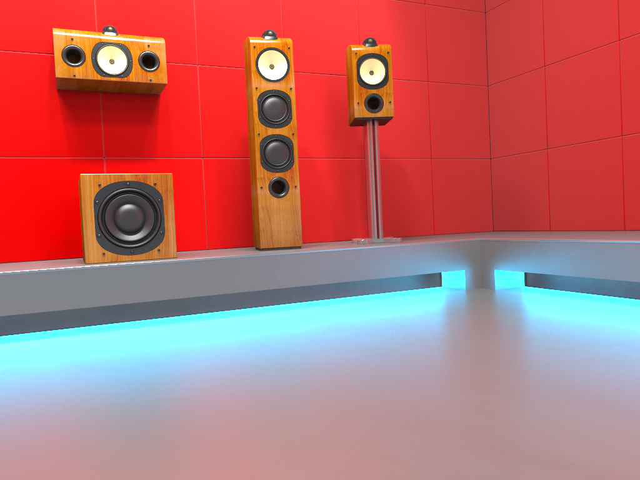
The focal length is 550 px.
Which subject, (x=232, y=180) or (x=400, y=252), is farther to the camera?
(x=232, y=180)

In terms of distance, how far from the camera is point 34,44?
2.66 meters

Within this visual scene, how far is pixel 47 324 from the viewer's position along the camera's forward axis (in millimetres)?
2172

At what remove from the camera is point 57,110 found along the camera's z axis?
2.71 meters

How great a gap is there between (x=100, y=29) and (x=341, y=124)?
141 centimetres

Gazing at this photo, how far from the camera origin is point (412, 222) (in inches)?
141

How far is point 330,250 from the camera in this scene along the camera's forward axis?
8.05 ft

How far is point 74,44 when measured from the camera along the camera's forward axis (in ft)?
8.30

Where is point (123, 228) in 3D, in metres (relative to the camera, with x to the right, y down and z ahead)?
(-0.80, -0.05, 2.27)

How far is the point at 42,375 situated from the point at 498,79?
3.29 meters

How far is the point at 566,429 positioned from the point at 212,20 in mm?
2760

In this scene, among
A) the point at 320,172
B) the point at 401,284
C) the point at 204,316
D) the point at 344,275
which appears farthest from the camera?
the point at 320,172

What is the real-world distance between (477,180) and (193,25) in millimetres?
2071

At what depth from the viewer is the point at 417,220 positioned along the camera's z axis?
3.59 metres

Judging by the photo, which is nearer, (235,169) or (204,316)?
(204,316)

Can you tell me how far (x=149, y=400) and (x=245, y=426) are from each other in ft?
0.99

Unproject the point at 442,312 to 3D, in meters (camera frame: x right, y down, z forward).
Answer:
(0.48, 0.28, 2.17)

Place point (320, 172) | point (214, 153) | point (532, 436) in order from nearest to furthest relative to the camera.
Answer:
point (532, 436), point (214, 153), point (320, 172)

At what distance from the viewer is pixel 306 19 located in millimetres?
3252

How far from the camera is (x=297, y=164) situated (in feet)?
8.70

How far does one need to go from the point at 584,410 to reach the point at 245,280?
59.1 inches

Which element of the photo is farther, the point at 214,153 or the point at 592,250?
the point at 214,153

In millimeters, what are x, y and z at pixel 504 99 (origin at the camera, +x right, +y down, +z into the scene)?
(1227, -936, 3682)
